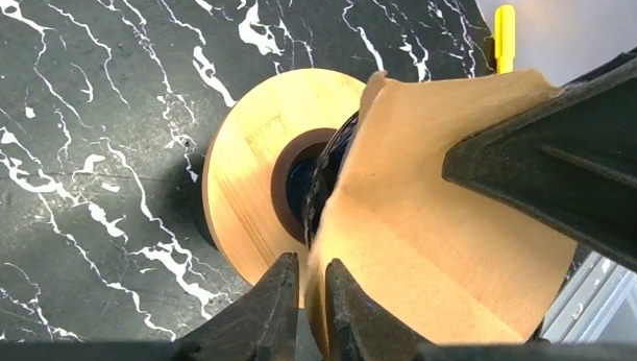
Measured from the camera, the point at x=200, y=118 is 14 inches away.
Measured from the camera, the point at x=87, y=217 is 12 inches away.
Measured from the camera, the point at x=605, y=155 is 5 inches away.
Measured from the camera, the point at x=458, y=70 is 18 inches away.
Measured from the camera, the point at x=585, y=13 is 17 inches away.
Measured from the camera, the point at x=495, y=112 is 6 inches away.
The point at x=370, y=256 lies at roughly 6 inches from the camera.
